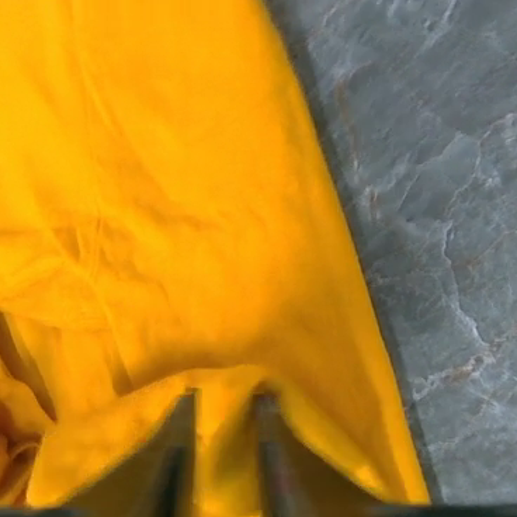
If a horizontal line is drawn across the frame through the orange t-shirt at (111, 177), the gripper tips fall below it.
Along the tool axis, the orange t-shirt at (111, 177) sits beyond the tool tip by 7.8 centimeters.
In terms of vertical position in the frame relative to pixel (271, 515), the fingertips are further up.
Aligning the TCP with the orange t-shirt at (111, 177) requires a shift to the left.
